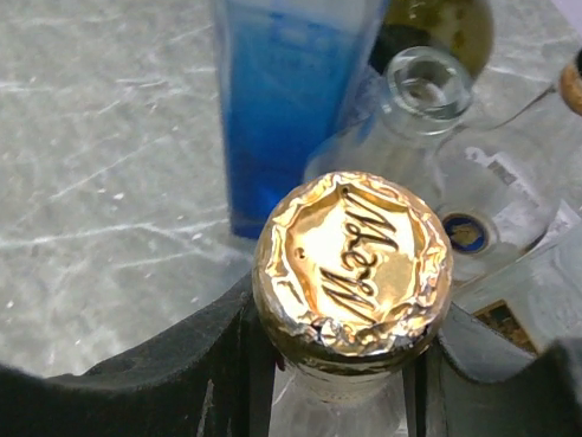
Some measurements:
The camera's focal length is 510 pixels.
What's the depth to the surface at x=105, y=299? about 39 centimetres
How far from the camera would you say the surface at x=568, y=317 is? about 23 centimetres
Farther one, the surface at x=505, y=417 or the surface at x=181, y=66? the surface at x=181, y=66
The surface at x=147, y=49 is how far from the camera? about 46 centimetres
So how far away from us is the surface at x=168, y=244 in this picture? about 40 centimetres
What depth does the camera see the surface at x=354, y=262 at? about 9 centimetres
